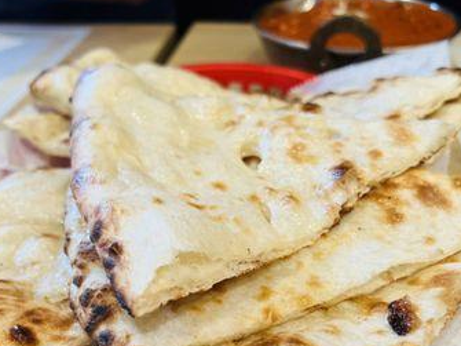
I need to know which of the naan bread at (297,277) and the metal bowl at (328,29) is farther from the camera.
the metal bowl
